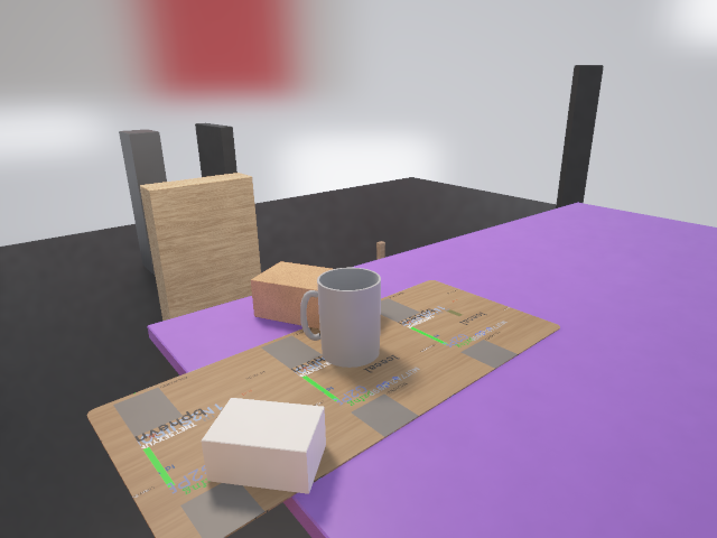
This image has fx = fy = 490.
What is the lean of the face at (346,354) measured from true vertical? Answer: 2 degrees
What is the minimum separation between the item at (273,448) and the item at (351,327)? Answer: 16.8 cm
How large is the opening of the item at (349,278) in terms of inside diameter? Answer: 8.9 cm
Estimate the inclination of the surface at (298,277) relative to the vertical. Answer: 90 degrees
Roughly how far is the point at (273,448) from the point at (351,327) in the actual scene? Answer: 24.7 cm
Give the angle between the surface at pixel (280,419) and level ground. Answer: 0 degrees
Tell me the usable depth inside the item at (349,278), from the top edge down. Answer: 11.7 cm
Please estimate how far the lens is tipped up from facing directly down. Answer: 69 degrees
